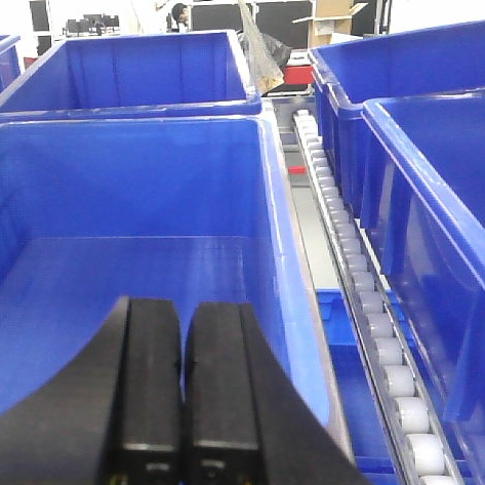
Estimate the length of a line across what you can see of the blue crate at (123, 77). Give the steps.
Physical span ≈ 35.3 cm
Opposite edges: (15, 82), (247, 72)
Span in pixels = √((247 − 15)² + (82 − 72)²) = 232 px
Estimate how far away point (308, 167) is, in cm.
89.4
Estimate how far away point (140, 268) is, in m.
0.61
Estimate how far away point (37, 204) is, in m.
0.65
